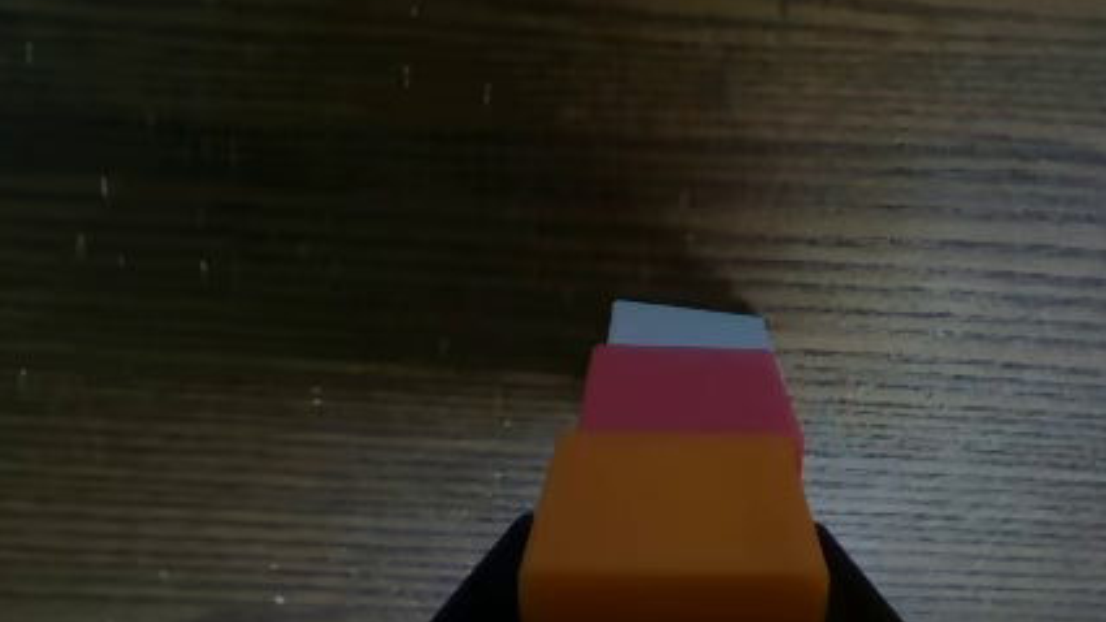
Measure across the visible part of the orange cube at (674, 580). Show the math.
Actual size: about 2.5 cm
Endpoints: (521, 580), (826, 580)
Apparent size = 826 - 521 = 305 px
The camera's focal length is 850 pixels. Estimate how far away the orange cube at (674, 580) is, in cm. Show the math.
Distance = focal length * actual size / apparent size = 850 * 2.5 / 305 = 7.0 cm
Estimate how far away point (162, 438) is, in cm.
15.0
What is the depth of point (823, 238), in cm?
14.3
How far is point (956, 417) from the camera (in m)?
0.151
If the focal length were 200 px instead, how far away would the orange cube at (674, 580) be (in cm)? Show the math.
Distance = focal length * actual size / apparent size = 200 * 2.5 / 305 = 1.6 cm
